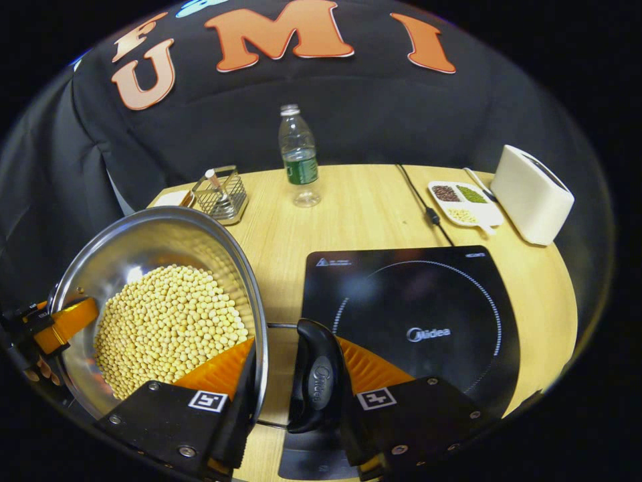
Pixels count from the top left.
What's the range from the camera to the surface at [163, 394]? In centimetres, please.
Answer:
4.6 cm
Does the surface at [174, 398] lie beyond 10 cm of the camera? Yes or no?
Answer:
No
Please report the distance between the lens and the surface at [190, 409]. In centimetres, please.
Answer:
4.3 cm
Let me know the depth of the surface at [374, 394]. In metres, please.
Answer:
0.064 m
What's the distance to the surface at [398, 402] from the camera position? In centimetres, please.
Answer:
5.7 cm
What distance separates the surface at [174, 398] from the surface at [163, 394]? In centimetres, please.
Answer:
0.6 cm
